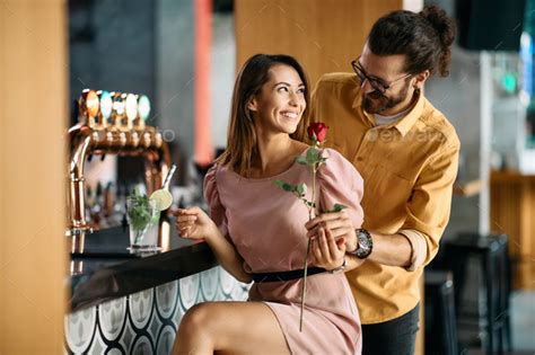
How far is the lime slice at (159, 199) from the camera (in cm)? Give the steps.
Edges: (155, 190), (168, 208)
Actual size ≈ 6.4 cm
Size in the image = sqrt((168 - 155)^2 + (208 - 190)^2) = 22 px
Focal length ≈ 1180 px
Distance = focal length * actual size / size in the image = 1180 * 6.4 / 22 = 343.3 cm
